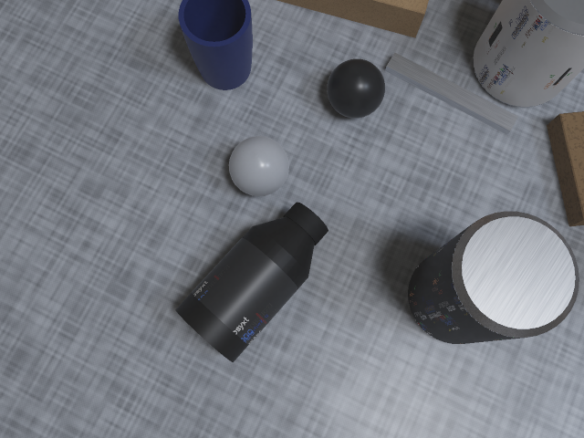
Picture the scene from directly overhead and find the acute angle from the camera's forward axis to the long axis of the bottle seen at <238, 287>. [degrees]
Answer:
39°.
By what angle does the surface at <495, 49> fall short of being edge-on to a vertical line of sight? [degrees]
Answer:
0°.
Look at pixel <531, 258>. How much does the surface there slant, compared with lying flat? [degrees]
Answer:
0°.
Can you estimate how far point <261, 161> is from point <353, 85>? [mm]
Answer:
86 mm.
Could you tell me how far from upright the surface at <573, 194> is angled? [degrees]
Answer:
1°.
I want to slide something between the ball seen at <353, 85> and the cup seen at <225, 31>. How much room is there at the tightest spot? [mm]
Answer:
59 mm.
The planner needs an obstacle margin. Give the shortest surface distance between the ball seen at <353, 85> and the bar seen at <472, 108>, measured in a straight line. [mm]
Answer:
18 mm.
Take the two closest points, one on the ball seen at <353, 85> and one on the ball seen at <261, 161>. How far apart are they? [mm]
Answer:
50 mm.
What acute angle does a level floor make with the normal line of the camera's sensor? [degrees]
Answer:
76°.
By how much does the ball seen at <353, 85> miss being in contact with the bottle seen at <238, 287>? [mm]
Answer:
78 mm.
